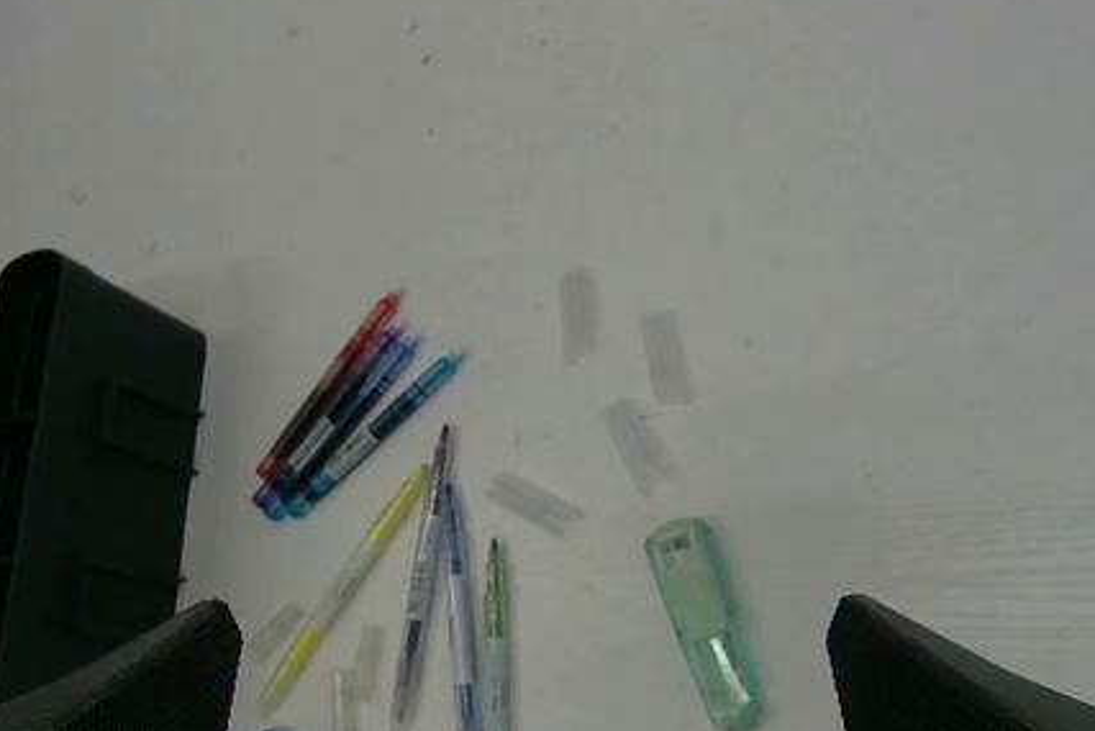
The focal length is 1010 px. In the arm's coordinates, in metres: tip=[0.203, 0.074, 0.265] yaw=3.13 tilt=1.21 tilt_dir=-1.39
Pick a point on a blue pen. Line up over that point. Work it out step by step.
Blue pen: pixel (434, 378)
Spot straight below the gripper: (851, 697)
Offset right in the image ≈ -0.182 m
Offset up in the image ≈ 0.155 m
Image right, in the arm's axes = (cos(yaw), sin(yaw)) = (cos(3.13), sin(3.13)) = (-1.000, 0.012)
Image up, in the arm's axes = (-sin(yaw), cos(yaw)) = (-0.012, -1.000)
Move = offset right × image right + offset up × image up = -0.182 × (-1.000, 0.012) + 0.155 × (-0.012, -1.000) = (0.180, -0.157) m
Target = tip + move = (0.203, 0.074) + (0.180, -0.157) = (0.383, -0.083) m
Distance to move = √(0.180² + (-0.157)²) = 0.239 m
Lined up before moving (within 0.02 m)? 0.239 ≥ 0.02, so no
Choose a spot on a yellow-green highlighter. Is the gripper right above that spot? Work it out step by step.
Yellow-green highlighter: pixel (685, 557)
Spot straight below the gripper: (851, 697)
Offset right in the image ≈ -0.058 m
Offset up in the image ≈ 0.055 m
Image right, in the arm's axes = (cos(yaw), sin(yaw)) = (cos(3.13), sin(3.13)) = (-1.000, 0.012)
Image up, in the arm's axes = (-sin(yaw), cos(yaw)) = (-0.012, -1.000)
Move = offset right × image right + offset up × image up = -0.058 × (-1.000, 0.012) + 0.055 × (-0.012, -1.000) = (0.057, -0.056) m
Target = tip + move = (0.203, 0.074) + (0.057, -0.056) = (0.260, 0.018) m
Distance to move = √(0.057² + (-0.056)²) = 0.080 m
Lined up (within 0.02 m)? 0.080 ≥ 0.02, so no
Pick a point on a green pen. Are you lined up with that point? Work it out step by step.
Green pen: pixel (498, 655)
Spot straight below the gripper: (851, 697)
Offset right in the image ≈ -0.145 m
Offset up in the image ≈ 0.021 m
Image right, in the arm's axes = (cos(yaw), sin(yaw)) = (cos(3.13), sin(3.13)) = (-1.000, 0.012)
Image up, in the arm's axes = (-sin(yaw), cos(yaw)) = (-0.012, -1.000)
Move = offset right × image right + offset up × image up = -0.145 × (-1.000, 0.012) + 0.021 × (-0.012, -1.000) = (0.145, -0.023) m
Target = tip + move = (0.203, 0.074) + (0.145, -0.023) = (0.348, 0.051) m
Distance to move = √(0.145² + (-0.023)²) = 0.147 m
Lined up (within 0.02 m)? 0.147 ≥ 0.02, so no
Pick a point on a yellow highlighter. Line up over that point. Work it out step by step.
Yellow highlighter: pixel (378, 539)
Spot straight below the gripper: (851, 697)
Offset right in the image ≈ -0.210 m
Offset up in the image ≈ 0.078 m
Image right, in the arm's axes = (cos(yaw), sin(yaw)) = (cos(3.13), sin(3.13)) = (-1.000, 0.012)
Image up, in the arm's axes = (-sin(yaw), cos(yaw)) = (-0.012, -1.000)
Move = offset right × image right + offset up × image up = -0.210 × (-1.000, 0.012) + 0.078 × (-0.012, -1.000) = (0.209, -0.081) m
Target = tip + move = (0.203, 0.074) + (0.209, -0.081) = (0.412, -0.007) m
Distance to move = √(0.209² + (-0.081)²) = 0.224 m
Lined up before moving (within 0.02 m)? 0.224 ≥ 0.02, so no
